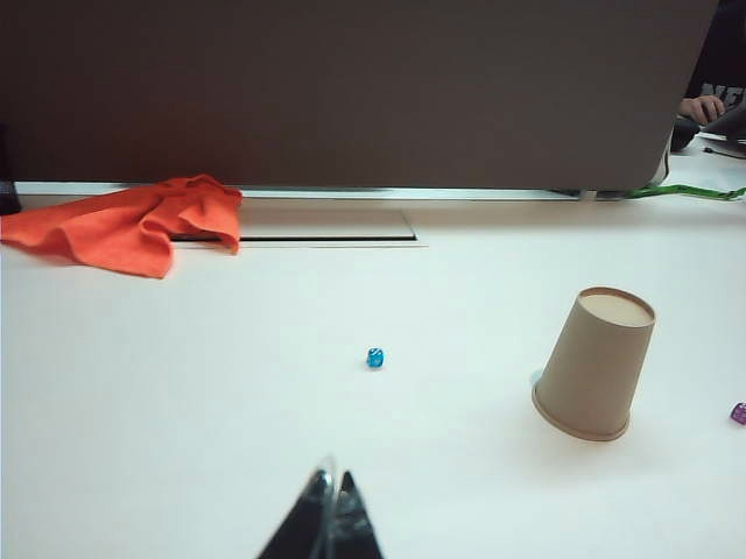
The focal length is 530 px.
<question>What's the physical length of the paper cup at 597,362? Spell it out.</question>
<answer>Four inches</answer>
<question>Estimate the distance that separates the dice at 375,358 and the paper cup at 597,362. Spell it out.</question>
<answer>Seven inches</answer>
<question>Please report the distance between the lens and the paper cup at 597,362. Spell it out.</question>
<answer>Fourteen inches</answer>
